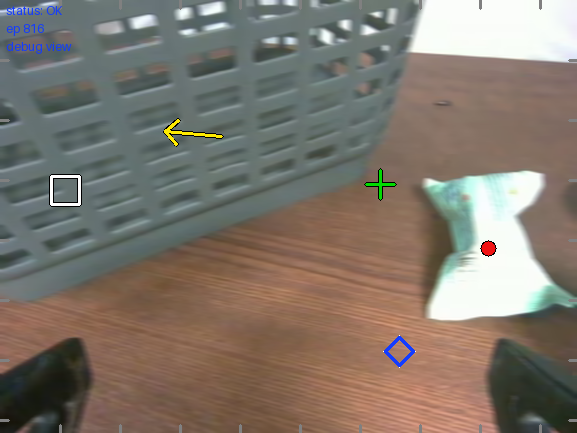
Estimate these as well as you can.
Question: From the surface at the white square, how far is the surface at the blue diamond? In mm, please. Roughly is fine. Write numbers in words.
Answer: Two hundred eighteen millimetres.

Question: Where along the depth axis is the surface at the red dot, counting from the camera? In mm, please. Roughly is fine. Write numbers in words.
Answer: Two hundred thirty-seven millimetres.

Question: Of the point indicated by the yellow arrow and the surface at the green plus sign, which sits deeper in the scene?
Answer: The surface at the green plus sign.

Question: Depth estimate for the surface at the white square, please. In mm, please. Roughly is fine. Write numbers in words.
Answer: Two hundred twenty millimetres.

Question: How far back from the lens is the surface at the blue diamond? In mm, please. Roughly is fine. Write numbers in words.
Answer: Two hundred thirty-seven millimetres.

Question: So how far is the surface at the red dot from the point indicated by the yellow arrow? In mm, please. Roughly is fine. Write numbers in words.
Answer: Two hundred five millimetres.

